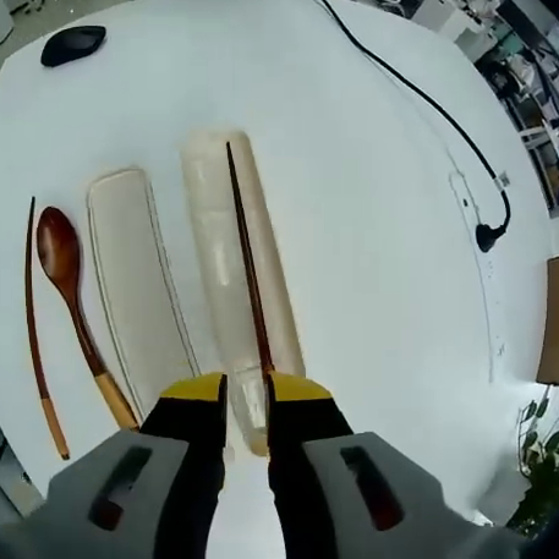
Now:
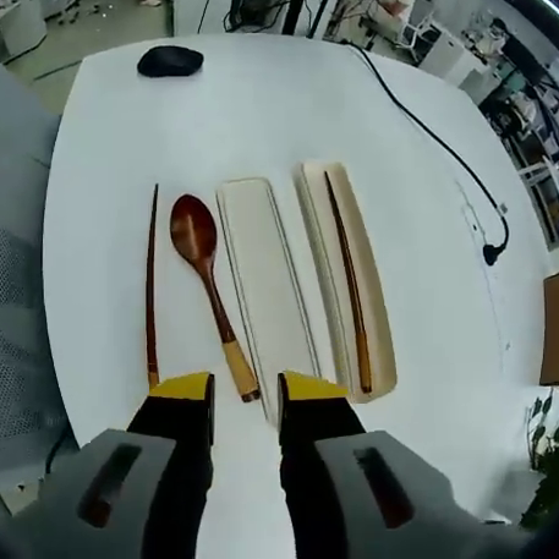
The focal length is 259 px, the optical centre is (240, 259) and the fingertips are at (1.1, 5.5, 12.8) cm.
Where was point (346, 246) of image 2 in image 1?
[244, 229]
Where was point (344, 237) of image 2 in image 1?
[242, 218]
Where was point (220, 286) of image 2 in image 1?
[86, 309]
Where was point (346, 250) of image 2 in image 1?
[245, 233]
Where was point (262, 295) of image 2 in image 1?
[133, 310]
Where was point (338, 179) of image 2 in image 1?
[242, 149]
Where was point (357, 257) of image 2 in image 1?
[260, 239]
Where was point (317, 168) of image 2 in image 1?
[215, 139]
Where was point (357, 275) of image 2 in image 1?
[258, 261]
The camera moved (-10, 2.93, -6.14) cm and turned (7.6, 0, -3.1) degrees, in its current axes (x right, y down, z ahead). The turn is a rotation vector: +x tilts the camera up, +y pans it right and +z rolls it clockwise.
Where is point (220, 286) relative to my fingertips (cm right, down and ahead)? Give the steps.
Match in image 1: (86, 309)
Lens distortion: too large to triangulate
Estimated depth ≈ 22.3 cm
Right of the camera = (x − centre x) × depth / focal length = (220 − 240) × 22.3 / 259 = -1.7 cm
Down from the camera = (y − centre y) × depth / focal length = (286 − 259) × 22.3 / 259 = 2.3 cm
From the fingertips = (right, down, depth) − fingertips = (-1.7, 2.3, 22.3) − (1.1, 5.5, 12.8) = (-2.8, -3.2, 9.5) cm
Would closing now pinch that exact spot? no
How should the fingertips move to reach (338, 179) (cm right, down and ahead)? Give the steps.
Match in image 1: (242, 149)
Lens distortion: too large to triangulate
Estimated depth ≈ 25.7 cm
Right of the camera ≈ 10.6 cm
Down from the camera ≈ -8.7 cm
From the fingertips = (right, down, depth) − fingertips = (10.6, -8.7, 25.7) − (1.1, 5.5, 12.8) = (9.5, -14.2, 12.9) cm
Would closing now pinch that exact spot? no
